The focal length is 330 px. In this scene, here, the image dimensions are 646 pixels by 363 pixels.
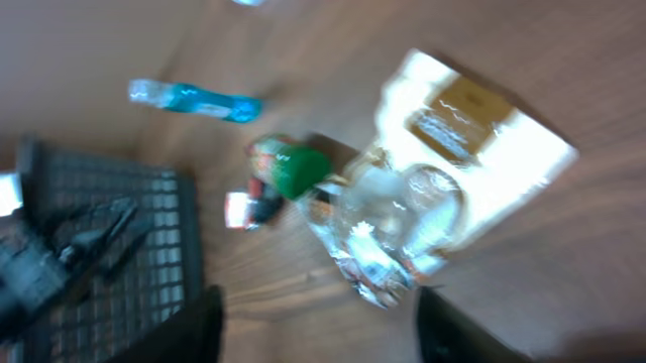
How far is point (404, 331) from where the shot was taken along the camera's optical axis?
1.066 ft

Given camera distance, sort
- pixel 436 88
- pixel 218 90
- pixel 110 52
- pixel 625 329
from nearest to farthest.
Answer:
pixel 625 329, pixel 436 88, pixel 218 90, pixel 110 52

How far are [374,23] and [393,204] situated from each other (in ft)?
0.680

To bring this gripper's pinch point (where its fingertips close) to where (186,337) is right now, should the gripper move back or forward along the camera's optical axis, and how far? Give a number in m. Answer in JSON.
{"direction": "back", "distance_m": 0.025}

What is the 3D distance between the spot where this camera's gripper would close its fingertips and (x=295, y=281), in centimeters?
36.8

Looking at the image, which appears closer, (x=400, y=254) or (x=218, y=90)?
(x=400, y=254)

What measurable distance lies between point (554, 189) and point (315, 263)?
273 mm

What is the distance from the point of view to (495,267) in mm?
268

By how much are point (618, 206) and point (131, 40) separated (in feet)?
2.900

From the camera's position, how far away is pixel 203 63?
2.275 feet

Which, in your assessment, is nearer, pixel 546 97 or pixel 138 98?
pixel 546 97

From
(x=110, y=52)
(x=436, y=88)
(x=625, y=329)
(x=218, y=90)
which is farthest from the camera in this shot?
(x=110, y=52)

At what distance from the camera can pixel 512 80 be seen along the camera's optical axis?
265 mm

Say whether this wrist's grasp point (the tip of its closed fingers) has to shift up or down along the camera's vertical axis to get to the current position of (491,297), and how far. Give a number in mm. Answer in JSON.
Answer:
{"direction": "down", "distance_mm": 62}

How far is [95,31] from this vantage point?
0.696 meters

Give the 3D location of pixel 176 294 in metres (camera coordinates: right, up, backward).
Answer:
(-0.267, -0.213, -0.606)

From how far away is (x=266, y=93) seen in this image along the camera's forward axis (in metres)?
0.518

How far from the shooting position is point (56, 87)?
0.798 m

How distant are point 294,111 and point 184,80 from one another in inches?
17.22

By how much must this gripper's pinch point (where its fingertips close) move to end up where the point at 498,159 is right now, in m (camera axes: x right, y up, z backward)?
(0.142, 0.051, -0.165)

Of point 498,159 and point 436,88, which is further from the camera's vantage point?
point 436,88

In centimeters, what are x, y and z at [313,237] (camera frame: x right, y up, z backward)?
(-0.8, -7.4, -42.5)

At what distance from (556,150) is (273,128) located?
1.192 ft

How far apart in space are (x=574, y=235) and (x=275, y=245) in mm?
359

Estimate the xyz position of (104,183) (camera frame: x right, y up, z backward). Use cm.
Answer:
(-38.2, -0.4, -57.6)

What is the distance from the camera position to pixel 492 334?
26.7 cm

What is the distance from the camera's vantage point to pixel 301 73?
1.503ft
